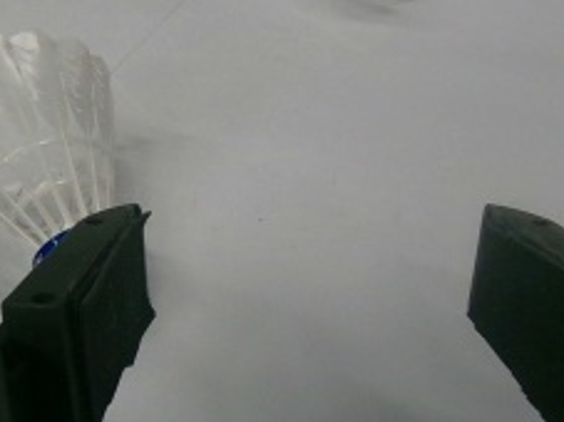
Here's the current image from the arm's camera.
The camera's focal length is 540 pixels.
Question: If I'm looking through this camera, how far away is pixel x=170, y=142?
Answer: 19.5 cm

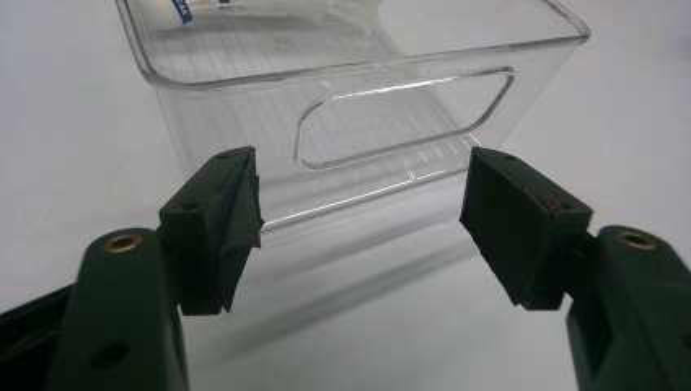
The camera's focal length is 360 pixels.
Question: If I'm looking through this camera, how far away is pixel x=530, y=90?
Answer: 15.0 cm

